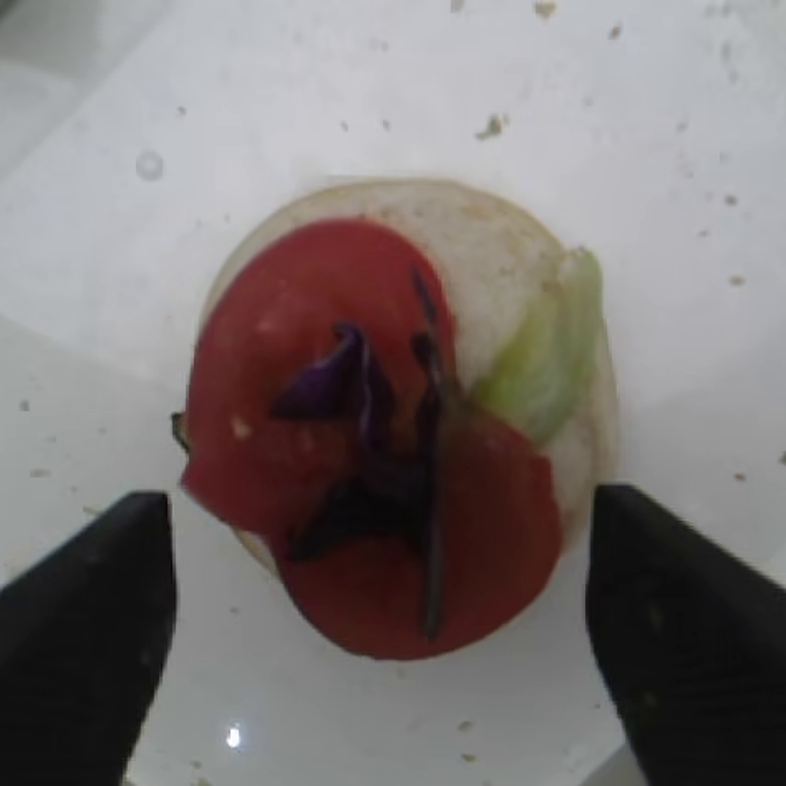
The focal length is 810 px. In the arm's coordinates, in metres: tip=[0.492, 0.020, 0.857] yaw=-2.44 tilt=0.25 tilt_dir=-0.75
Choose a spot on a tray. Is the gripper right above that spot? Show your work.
Tray: pixel (705, 199)
Where the gripper would land: (385, 483)
Offset right in the image ≈ 0.068 m
Offset up in the image ≈ 0.055 m
Image right, in the arm's axes = (cos(yaw), sin(yaw)) = (cos(-2.44), sin(-2.44)) = (-0.764, -0.645)
Image up, in the arm's axes = (-sin(yaw), cos(yaw)) = (0.645, -0.764)
Move = offset right × image right + offset up × image up = 0.068 × (-0.764, -0.645) + 0.055 × (0.645, -0.764) = (-0.016, -0.086) m
Target = tip + move = (0.492, 0.020) + (-0.016, -0.086) = (0.476, -0.066) m
Length of the move = √((-0.016)² + (-0.086)²) = 0.087 m
Lined up (within 0.02 m)? 0.087 ≥ 0.02, so no
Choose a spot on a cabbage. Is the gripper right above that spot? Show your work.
Cabbage: pixel (370, 456)
Where the gripper would land: (385, 483)
Offset right in the image ≈ -0.003 m
Offset up in the image ≈ 0.005 m
Image right, in the arm's axes = (cos(yaw), sin(yaw)) = (cos(-2.44), sin(-2.44)) = (-0.764, -0.645)
Image up, in the arm's axes = (-sin(yaw), cos(yaw)) = (0.645, -0.764)
Move = offset right × image right + offset up × image up = -0.003 × (-0.764, -0.645) + 0.005 × (0.645, -0.764) = (0.006, -0.002) m
Target = tip + move = (0.492, 0.020) + (0.006, -0.002) = (0.498, 0.018) m
Length of the move = √(0.006² + (-0.002)²) = 0.006 m
Lined up (within 0.02 m)? 0.006 < 0.02, so yes
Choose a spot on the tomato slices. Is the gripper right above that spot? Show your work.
Tomato slices: pixel (362, 594)
Where the gripper would land: (385, 483)
Offset right in the image ≈ -0.005 m
Offset up in the image ≈ -0.022 m
Image right, in the arm's axes = (cos(yaw), sin(yaw)) = (cos(-2.44), sin(-2.44)) = (-0.764, -0.645)
Image up, in the arm's axes = (-sin(yaw), cos(yaw)) = (0.645, -0.764)
Move = offset right × image right + offset up × image up = -0.005 × (-0.764, -0.645) + (-0.022) × (0.645, -0.764) = (-0.010, 0.020) m
Target = tip + move = (0.492, 0.020) + (-0.010, 0.020) = (0.482, 0.040) m
Length of the move = √((-0.010)² + 0.020²) = 0.022 m
Lined up (within 0.02 m)? 0.022 ≥ 0.02, so no
